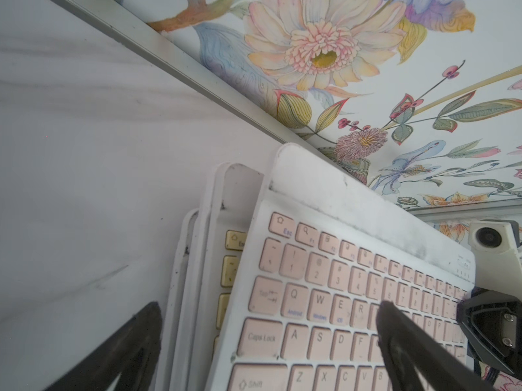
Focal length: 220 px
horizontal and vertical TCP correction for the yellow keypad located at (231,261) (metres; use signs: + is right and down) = -0.02, -0.01
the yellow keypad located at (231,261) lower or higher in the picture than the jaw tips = higher
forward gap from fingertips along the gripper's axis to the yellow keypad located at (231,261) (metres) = 0.02
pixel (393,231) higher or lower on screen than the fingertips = higher
